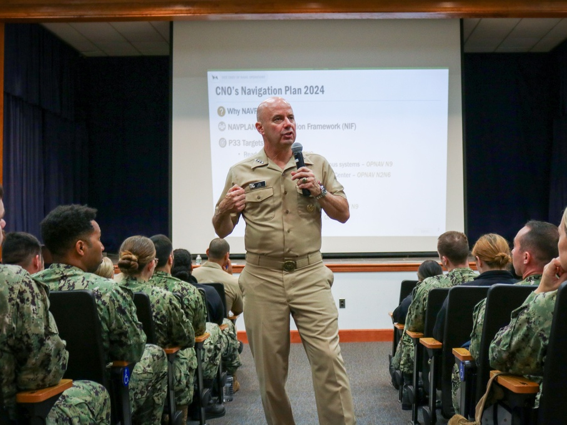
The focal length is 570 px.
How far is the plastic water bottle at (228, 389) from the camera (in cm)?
368.9
